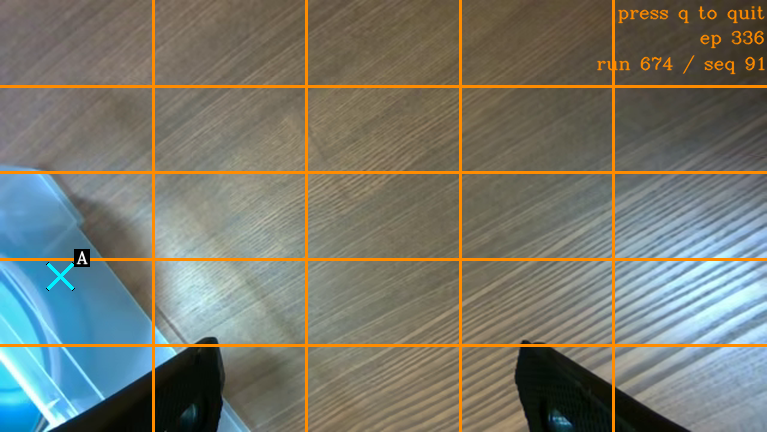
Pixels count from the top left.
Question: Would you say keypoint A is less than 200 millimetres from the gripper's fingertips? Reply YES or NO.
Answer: NO

